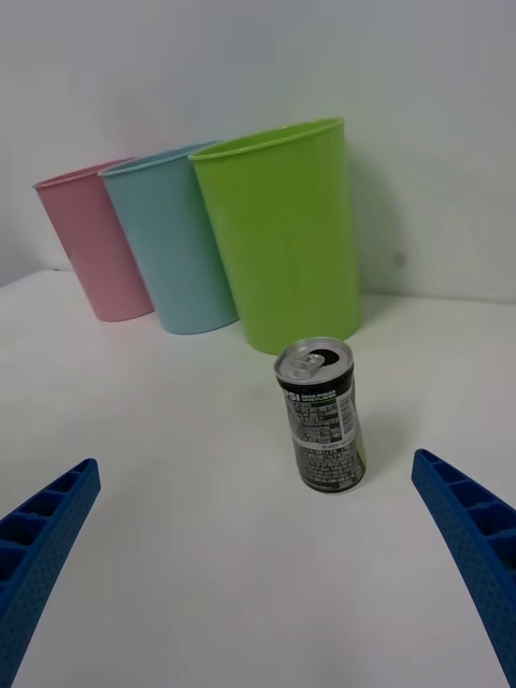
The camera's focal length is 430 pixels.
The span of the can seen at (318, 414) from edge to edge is 46 millimeters.
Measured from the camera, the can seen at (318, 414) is 267 millimeters away.
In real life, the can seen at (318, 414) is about 112 millimeters long.
